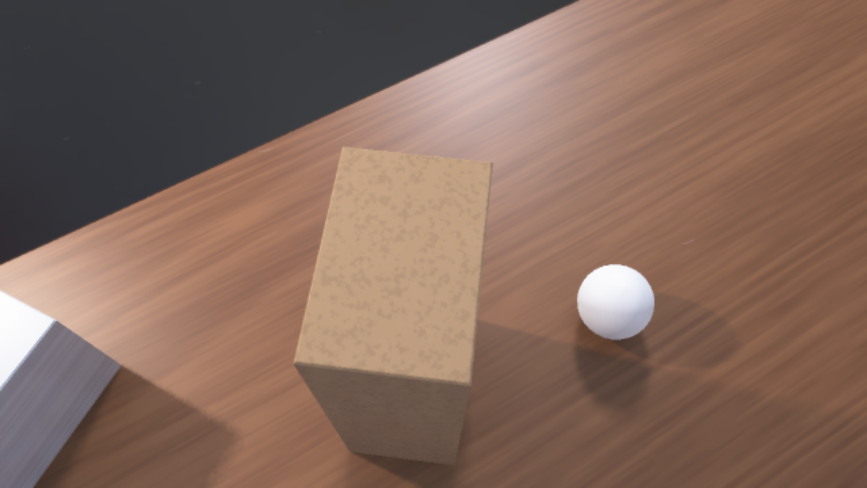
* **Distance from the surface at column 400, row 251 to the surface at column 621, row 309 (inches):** 7 in
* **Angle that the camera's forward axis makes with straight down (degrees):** 27°
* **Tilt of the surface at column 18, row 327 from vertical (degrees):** 90°
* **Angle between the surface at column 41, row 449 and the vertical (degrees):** 0°
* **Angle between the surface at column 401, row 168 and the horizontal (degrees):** 0°
